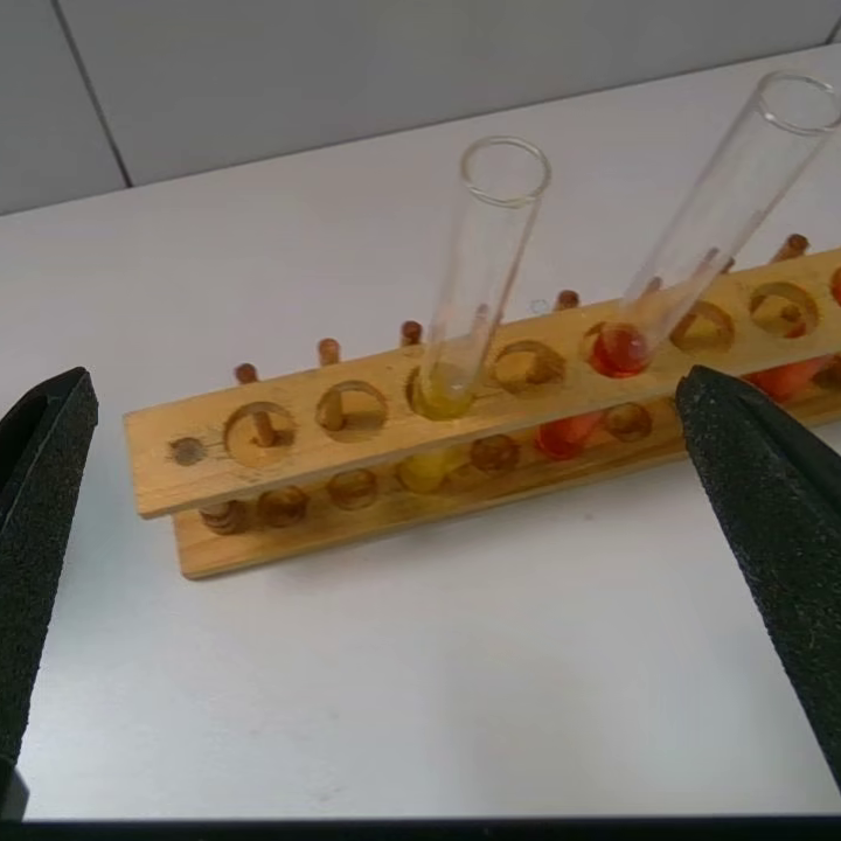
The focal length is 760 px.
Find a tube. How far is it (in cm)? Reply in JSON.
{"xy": [792, 112], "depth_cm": 15.6}
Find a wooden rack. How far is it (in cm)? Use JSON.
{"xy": [242, 445], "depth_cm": 24.5}
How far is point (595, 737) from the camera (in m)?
0.274
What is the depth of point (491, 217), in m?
0.155
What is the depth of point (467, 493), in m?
0.308
